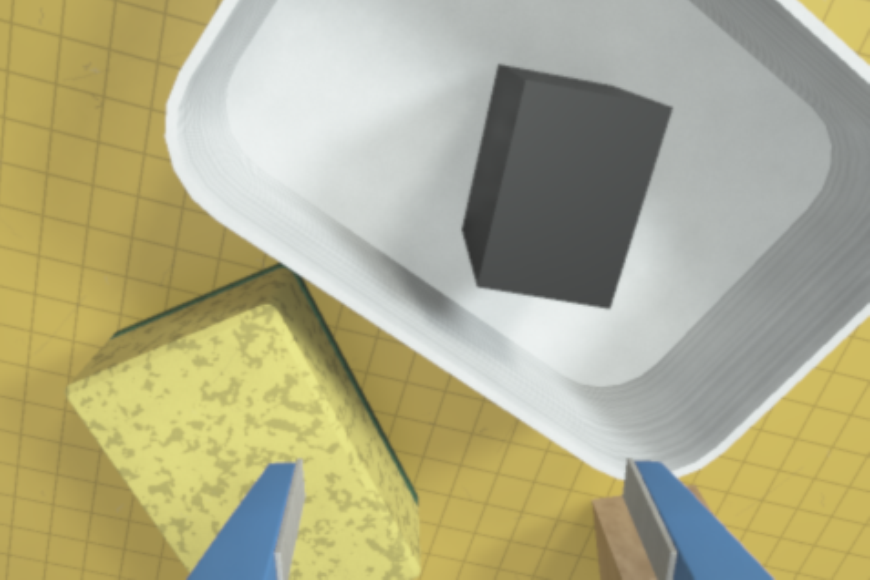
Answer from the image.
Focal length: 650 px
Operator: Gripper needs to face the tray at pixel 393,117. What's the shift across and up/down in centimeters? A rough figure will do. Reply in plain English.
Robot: Roughly 2cm left and 6cm up.
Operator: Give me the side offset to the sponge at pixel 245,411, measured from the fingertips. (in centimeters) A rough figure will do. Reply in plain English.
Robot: From here, 6cm left.
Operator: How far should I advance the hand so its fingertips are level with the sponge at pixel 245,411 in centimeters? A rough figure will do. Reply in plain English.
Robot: 5cm ahead.
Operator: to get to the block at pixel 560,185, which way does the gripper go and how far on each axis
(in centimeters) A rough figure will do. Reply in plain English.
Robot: 3cm right, 5cm up and 4cm forward in the gripper frame.
